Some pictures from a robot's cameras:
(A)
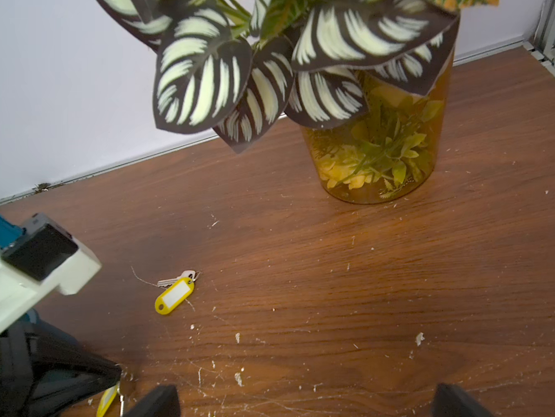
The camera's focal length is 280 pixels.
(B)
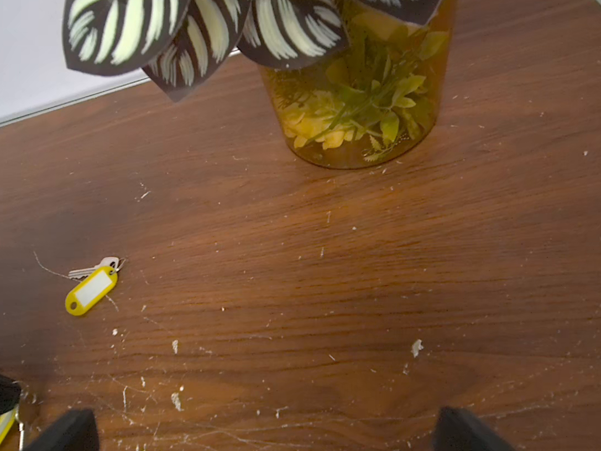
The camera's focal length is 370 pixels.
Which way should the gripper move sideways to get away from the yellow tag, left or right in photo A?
right

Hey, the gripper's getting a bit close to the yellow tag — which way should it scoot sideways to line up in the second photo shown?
left

